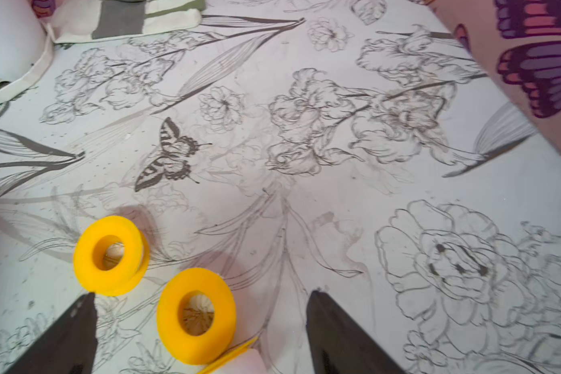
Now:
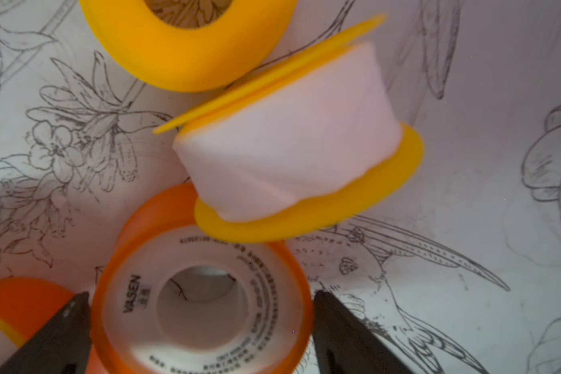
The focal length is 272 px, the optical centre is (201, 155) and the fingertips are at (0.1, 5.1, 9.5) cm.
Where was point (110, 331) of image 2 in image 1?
out of view
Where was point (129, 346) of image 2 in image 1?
out of view
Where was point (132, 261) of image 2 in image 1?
out of view
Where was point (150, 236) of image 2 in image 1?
out of view
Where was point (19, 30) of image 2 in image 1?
[126, 328]
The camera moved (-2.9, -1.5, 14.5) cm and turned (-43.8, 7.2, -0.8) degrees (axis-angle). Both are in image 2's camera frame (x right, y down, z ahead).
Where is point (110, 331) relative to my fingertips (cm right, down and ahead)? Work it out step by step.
Match in image 1: out of view, so can't triangulate
Depth by eye ≈ 8.6 cm
Right of the camera ≈ -2.9 cm
Down from the camera ≈ 5.2 cm
From the fingertips = (right, down, depth) - fingertips = (-2.9, 5.2, 8.6) - (0.1, 5.1, 9.5) = (-3.0, 0.1, -0.9) cm
If I closed now, would that point be between the fingertips? maybe
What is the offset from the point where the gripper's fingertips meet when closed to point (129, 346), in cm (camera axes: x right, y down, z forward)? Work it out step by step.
Match in image 1: out of view, so can't triangulate
Depth by eye ≈ 8.6 cm
Right of the camera ≈ -2.3 cm
Down from the camera ≈ 5.6 cm
From the fingertips = (right, down, depth) - fingertips = (-2.3, 5.6, 8.6) - (0.1, 5.1, 9.5) = (-2.4, 0.5, -0.9) cm
If I closed now, would that point be between the fingertips? maybe
